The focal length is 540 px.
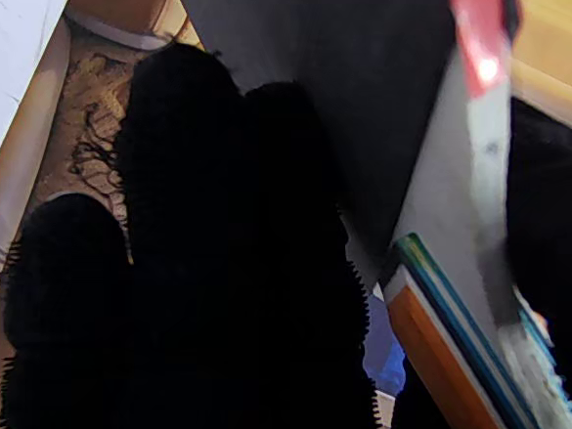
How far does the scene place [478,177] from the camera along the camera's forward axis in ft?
0.227

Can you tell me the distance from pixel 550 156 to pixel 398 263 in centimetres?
3.0

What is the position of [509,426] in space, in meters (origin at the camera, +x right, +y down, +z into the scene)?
(0.037, 0.035, 0.084)

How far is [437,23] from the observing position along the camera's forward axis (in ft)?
0.205

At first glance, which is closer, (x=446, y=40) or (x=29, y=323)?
(x=446, y=40)

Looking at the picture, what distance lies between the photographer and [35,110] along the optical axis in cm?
48.2

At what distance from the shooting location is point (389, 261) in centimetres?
9.6

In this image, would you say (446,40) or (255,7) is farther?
(255,7)

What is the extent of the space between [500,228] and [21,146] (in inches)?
18.95

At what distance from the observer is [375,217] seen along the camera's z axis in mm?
96

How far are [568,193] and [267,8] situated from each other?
6.5cm

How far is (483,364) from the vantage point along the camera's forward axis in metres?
0.084

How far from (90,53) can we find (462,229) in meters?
0.497

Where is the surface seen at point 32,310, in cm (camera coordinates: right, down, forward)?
(-4.2, 1.6, 9.1)

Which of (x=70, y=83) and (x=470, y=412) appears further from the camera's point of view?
(x=70, y=83)

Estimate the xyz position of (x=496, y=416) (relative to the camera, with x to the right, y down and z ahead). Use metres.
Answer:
(0.035, 0.033, 0.085)

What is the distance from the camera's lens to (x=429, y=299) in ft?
0.290

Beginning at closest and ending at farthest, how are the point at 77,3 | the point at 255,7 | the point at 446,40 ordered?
the point at 446,40
the point at 255,7
the point at 77,3

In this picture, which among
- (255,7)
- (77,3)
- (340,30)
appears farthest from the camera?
(77,3)

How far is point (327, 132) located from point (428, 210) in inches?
1.14

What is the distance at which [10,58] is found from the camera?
14.22 inches

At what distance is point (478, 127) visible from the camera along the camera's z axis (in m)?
0.065
